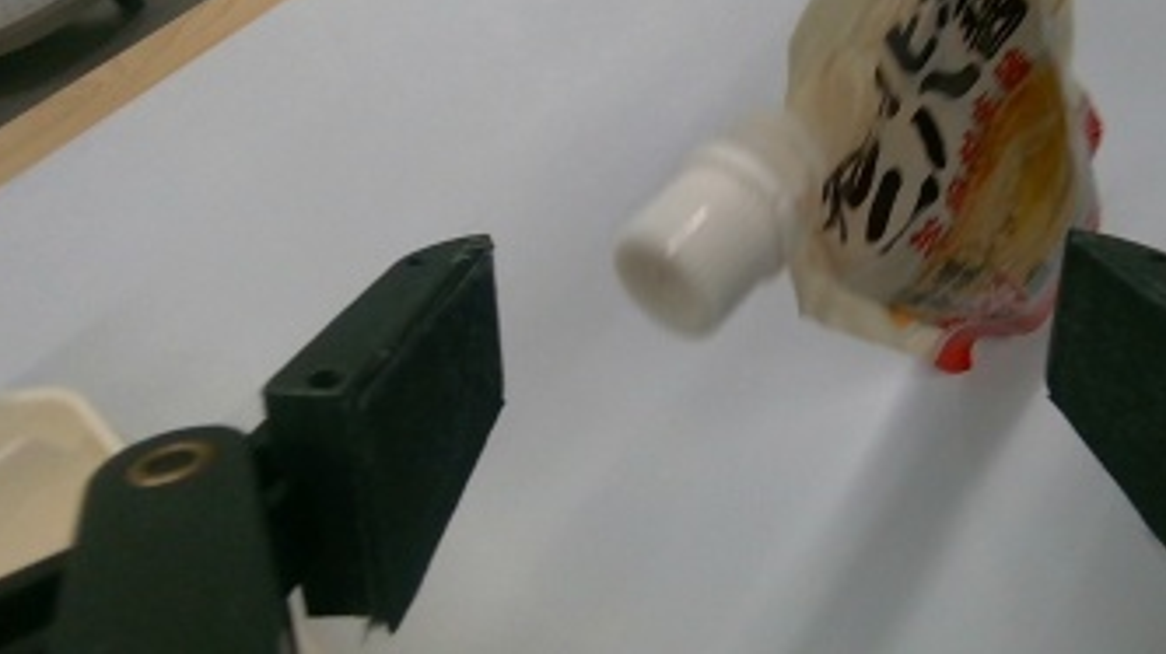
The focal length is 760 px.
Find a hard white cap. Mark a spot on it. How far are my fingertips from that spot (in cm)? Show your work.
Where the fingertips would meet: at (765, 278), depth ≈ 11.2 cm
Hard white cap: at (709, 239), depth ≈ 9.6 cm
Ahead = object depth - fingertip depth = 9.6 - 11.2 = -1.6 cm
Right of the fingertips ≈ -0.9 cm
Down from the fingertips ≈ -0.6 cm
Total distance = sqrt(ahead^2 + right^2 + down^2) = sqrt((-1.6)^2 + (-0.9)^2 + (-0.6)^2) = 1.9 cm
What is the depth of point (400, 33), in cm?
36.0
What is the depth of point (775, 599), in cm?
19.2
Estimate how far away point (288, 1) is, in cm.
38.8
